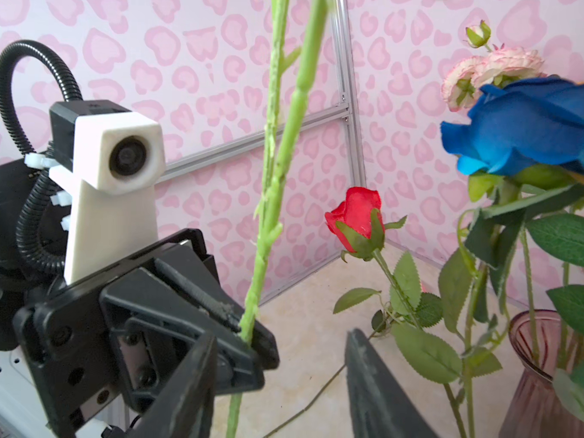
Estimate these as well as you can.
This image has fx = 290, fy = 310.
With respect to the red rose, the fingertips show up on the left side of the frame.
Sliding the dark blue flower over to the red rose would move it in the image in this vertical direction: down.
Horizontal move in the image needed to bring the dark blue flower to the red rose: left.
